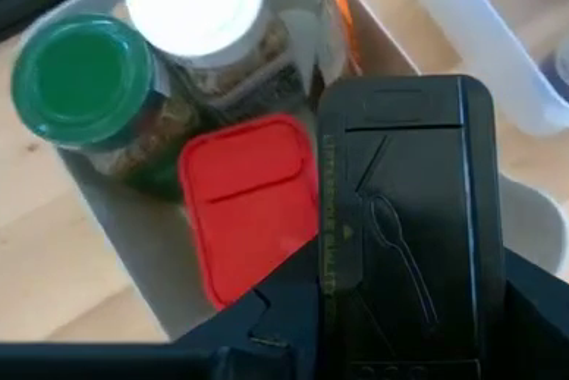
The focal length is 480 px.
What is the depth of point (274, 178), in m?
0.167
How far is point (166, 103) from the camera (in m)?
0.160
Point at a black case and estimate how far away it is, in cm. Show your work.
Pixel: (411, 260)
Opposite edges: (321, 250), (502, 250)
Span in the image = 502 - 321 = 181 px
Real span ≈ 3.0 cm
Depth = focal length · real span / span in the image = 480 · 3.0 / 181 = 8.0 cm
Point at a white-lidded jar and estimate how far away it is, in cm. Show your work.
Pixel: (201, 16)
Opposite edges: (160, 51), (266, 5)
Span in the image = √((266 - 160)² + (51 - 5)²) = 116 px
Real span ≈ 3.7 cm
Depth = focal length · real span / span in the image = 480 · 3.7 / 116 = 15.3 cm
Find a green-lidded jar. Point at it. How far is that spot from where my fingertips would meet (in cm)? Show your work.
Where the fingertips would meet: pixel (398, 252), depth ≈ 11.0 cm
Green-lidded jar: pixel (101, 104), depth ≈ 14.7 cm
Forward = object depth - fingertip depth = 14.7 - 11.0 = 3.7 cm
Right of the fingertips ≈ -8.9 cm
Down from the fingertips ≈ -3.9 cm
Distance = √(forward² + right² + down²) = √(3.7² + (-8.9)² + (-3.9)²) = 10.4 cm
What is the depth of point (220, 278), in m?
0.160
